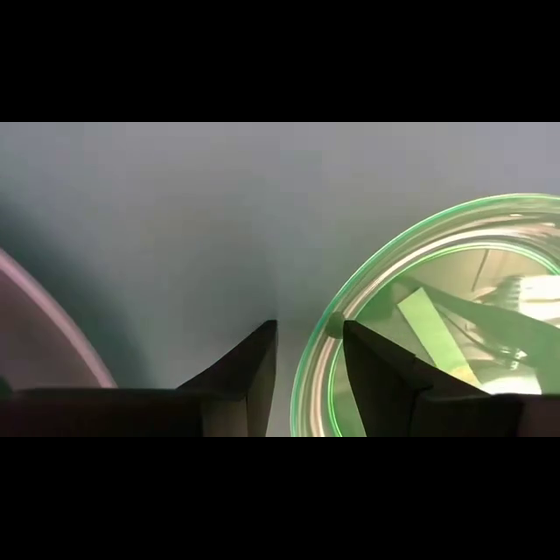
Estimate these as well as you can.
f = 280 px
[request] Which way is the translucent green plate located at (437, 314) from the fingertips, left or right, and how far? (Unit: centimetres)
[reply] Right 5.8 cm
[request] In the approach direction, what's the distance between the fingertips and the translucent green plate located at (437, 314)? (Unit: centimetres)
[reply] 1.4 cm
